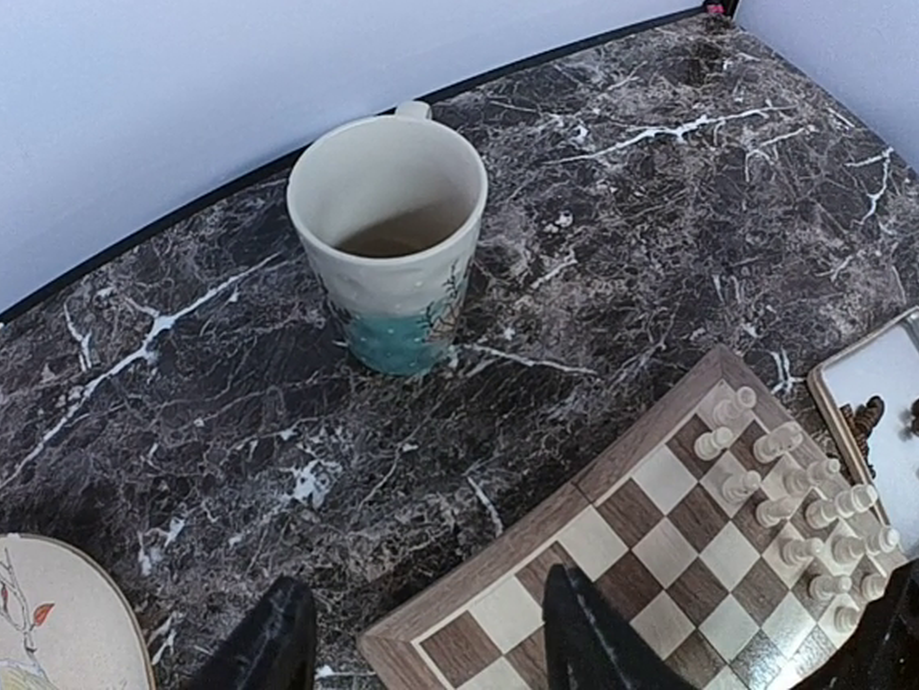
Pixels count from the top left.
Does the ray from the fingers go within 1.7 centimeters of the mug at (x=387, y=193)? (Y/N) N.
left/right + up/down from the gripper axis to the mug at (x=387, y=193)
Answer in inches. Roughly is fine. Left by 1 inch / up by 1 inch.
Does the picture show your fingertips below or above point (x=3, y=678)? In the picture, the fingertips are above point (x=3, y=678).
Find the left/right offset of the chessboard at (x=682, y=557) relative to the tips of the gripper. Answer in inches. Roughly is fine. Right by 6 inches.
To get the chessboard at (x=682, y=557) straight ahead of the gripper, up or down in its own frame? Down.
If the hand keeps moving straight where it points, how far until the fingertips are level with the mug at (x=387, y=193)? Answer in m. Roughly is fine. 0.24 meters.
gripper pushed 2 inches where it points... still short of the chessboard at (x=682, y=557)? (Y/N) Y.
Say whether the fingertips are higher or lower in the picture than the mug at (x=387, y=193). In the picture, the fingertips appear lower than the mug at (x=387, y=193).
